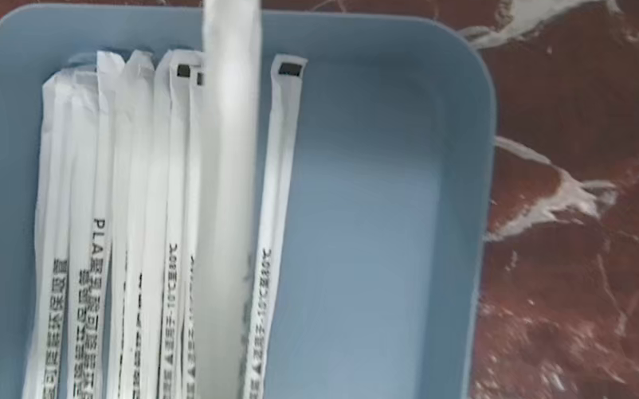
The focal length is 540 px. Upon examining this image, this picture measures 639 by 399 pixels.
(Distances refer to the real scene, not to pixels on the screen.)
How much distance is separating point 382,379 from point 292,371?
0.112ft

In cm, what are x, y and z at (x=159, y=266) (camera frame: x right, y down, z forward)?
(-6.7, 2.6, 21.7)

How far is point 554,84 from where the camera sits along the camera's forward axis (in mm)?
211

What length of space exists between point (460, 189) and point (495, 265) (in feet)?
0.104

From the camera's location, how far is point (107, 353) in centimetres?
22.4

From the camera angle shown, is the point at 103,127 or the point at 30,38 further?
the point at 103,127

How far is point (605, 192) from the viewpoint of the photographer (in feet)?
0.692

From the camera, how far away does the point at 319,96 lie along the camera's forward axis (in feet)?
0.705

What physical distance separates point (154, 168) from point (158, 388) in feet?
0.282

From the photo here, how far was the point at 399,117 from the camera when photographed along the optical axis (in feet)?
0.699

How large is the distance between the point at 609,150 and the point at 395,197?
0.240 feet

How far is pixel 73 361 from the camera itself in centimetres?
22.3

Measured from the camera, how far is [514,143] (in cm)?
21.2

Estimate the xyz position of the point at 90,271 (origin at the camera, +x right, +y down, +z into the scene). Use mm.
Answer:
(-100, 29, 220)

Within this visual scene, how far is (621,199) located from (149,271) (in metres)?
0.175

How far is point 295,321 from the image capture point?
21.7 cm

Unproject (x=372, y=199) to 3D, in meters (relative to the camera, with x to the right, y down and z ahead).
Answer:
(0.018, -0.001, 0.214)

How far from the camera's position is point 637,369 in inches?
8.34
